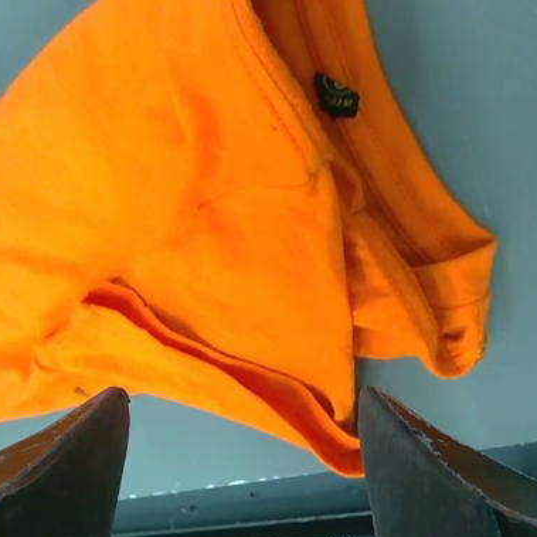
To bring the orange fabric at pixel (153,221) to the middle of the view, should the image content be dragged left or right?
Right
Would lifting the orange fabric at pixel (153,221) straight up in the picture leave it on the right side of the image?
No
